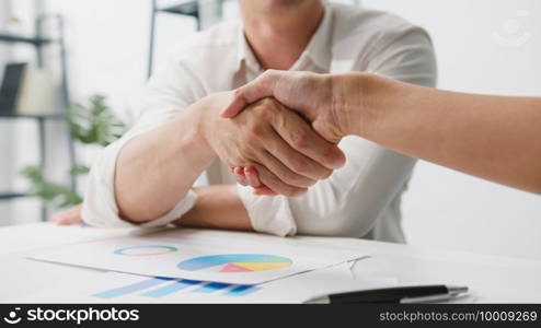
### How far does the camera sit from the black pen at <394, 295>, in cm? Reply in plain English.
The black pen at <394, 295> lies at roughly 70.4 cm from the camera.

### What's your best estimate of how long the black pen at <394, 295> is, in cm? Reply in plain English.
The longest visible dimension of the black pen at <394, 295> is 13.0 cm.

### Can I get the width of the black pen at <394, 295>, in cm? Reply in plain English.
The width across the black pen at <394, 295> works out to 1.2 cm.

